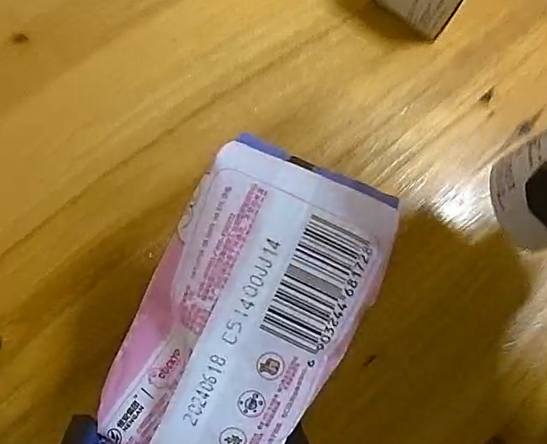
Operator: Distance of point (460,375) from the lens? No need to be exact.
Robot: 18 centimeters.
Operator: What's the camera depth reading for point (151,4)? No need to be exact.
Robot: 20 centimeters.
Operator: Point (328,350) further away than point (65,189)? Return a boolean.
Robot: False
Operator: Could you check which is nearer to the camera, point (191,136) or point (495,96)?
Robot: Point (191,136).
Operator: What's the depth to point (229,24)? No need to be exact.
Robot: 20 centimeters.
